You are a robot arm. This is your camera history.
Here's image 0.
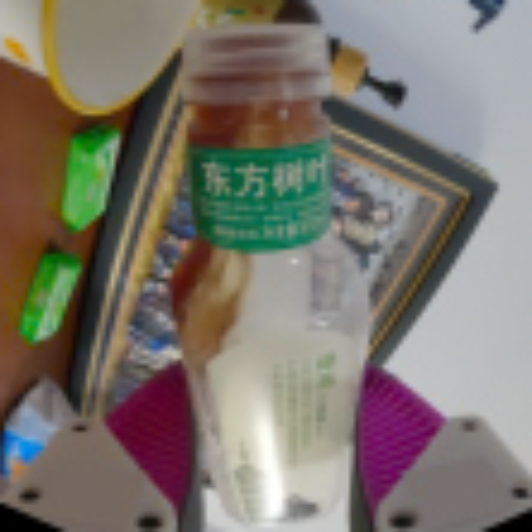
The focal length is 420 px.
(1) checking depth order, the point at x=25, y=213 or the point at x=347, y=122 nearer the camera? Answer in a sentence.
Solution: The point at x=25, y=213 sits closer.
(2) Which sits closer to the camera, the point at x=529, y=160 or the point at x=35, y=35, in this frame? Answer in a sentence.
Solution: Pretty sure it's the point at x=35, y=35.
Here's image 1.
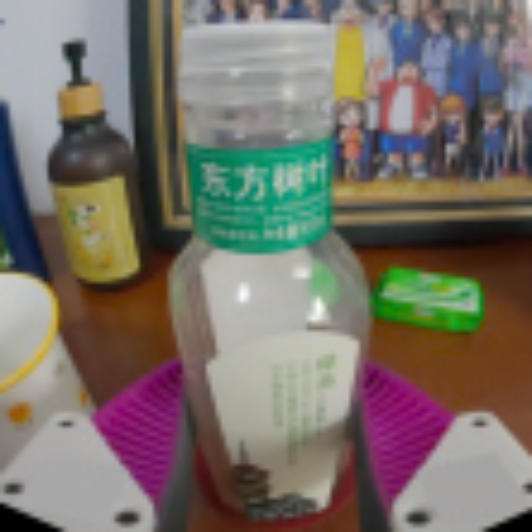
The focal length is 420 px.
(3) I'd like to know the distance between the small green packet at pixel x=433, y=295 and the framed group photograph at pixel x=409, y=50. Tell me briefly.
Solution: Approximately 21.0 centimetres.
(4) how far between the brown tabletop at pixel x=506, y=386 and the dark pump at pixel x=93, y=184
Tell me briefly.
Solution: Best guess: 32.0 centimetres.
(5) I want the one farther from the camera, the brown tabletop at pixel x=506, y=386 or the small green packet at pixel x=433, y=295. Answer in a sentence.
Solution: I'd go with the small green packet.
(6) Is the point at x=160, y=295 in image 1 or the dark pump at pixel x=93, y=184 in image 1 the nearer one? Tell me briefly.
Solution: Going with the dark pump at pixel x=93, y=184 in image 1.
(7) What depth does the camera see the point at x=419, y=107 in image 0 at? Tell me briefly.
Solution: Somewhere near 39.5 centimetres.
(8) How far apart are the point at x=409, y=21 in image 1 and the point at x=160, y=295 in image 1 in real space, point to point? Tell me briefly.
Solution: Best guess: 32.0 centimetres.
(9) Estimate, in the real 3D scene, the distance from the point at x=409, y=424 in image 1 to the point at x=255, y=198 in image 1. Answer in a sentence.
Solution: My estimate is 7.3 centimetres.
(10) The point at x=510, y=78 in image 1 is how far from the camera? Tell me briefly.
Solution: Roughly 32.0 centimetres.
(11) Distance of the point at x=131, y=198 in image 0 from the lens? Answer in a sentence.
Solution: The depth is 37.9 centimetres.
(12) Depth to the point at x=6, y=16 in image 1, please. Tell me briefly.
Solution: 34.8 centimetres or so.
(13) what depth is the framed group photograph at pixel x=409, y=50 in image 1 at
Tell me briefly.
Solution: Depth: 31.6 centimetres.
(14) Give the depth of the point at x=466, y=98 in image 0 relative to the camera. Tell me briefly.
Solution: Close to 38.1 centimetres.
